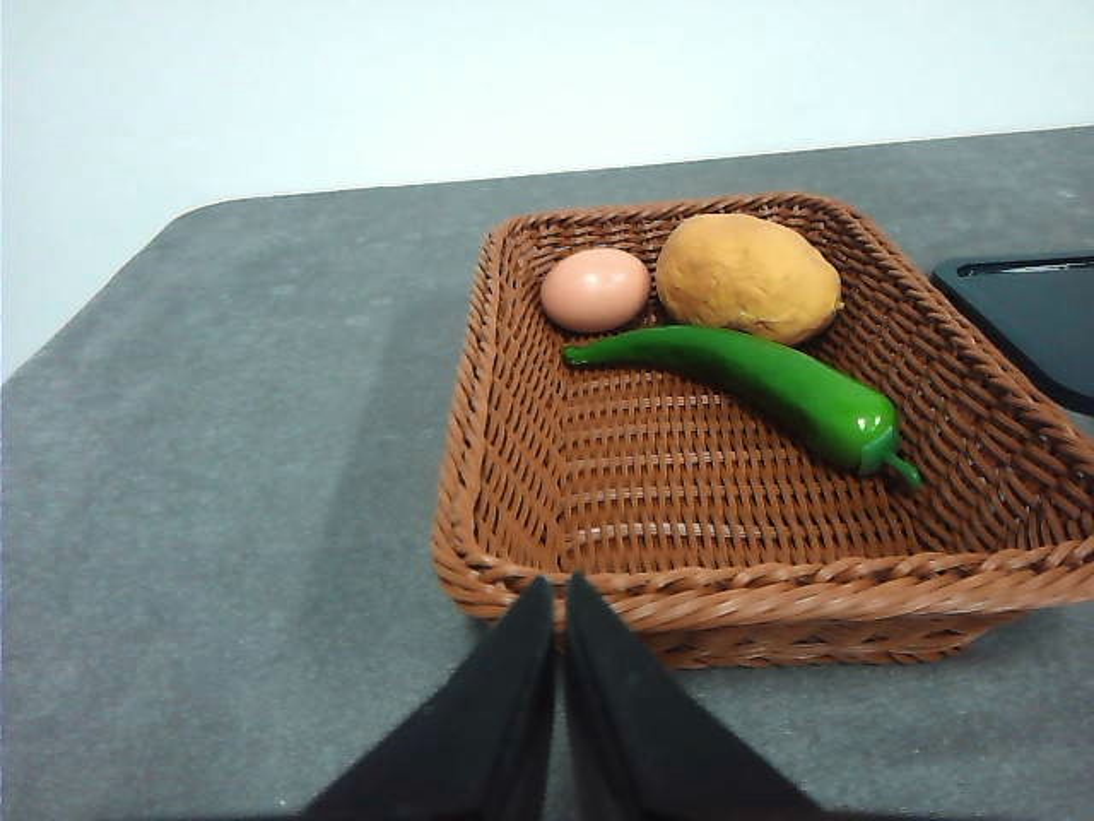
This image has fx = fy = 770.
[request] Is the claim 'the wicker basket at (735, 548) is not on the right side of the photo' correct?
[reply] no
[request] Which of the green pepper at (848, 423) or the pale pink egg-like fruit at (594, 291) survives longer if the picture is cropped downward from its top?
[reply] the green pepper
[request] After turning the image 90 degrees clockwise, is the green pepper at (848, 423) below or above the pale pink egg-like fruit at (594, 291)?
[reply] below
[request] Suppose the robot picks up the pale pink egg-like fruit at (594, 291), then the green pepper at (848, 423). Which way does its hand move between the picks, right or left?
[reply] right
